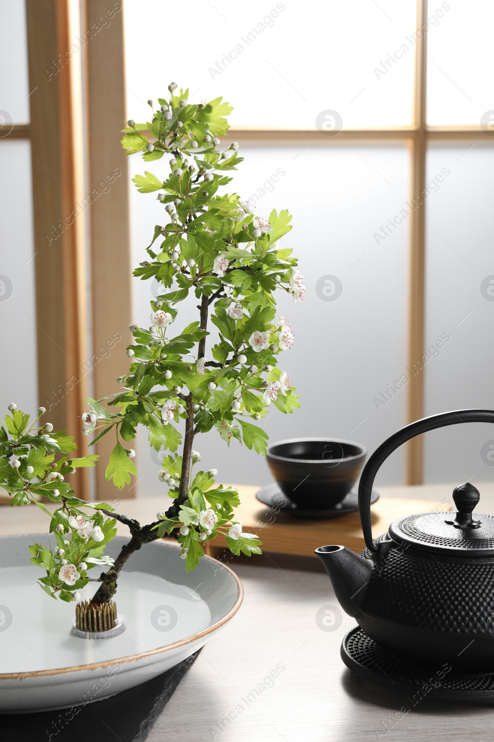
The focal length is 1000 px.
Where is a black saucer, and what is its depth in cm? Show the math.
Location: (297, 512)
Edges: (258, 500), (374, 501)
Apparent span = √((374 − 258)² + (501 − 500)²) = 116 px
Real span ≈ 11.3 cm
Depth = focal length × real span ÷ apparent span = 1000 × 11.3 ÷ 116 = 97.4 cm
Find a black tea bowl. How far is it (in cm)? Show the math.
Location: (316, 470)
Edges: (270, 468), (361, 470)
Apparent span = √((361 − 270)² + (470 − 468)²) = 91 px
Real span ≈ 8.7 cm
Depth = focal length × real span ÷ apparent span = 1000 × 8.7 ÷ 91 = 95.6 cm
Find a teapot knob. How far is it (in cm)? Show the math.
Location: (465, 506)
Edges: (463, 528), (466, 481)
Apparent span = √((466 − 463)² + (528 − 481)²) = 47 px
Real span ≈ 3.3 cm
Depth = focal length × real span ÷ apparent span = 1000 × 3.3 ÷ 47 = 70.2 cm
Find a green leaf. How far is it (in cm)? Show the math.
Location: (120, 467)
Edges: (118, 441), (121, 489)
Apparent span = √((121 − 118)² + (489 − 441)²) = 48 px
Real span ≈ 3.2 cm
Depth = focal length × real span ÷ apparent span = 1000 × 3.2 ÷ 48 = 66.7 cm
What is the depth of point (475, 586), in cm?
66.9
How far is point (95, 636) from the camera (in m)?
0.721
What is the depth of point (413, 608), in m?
0.672
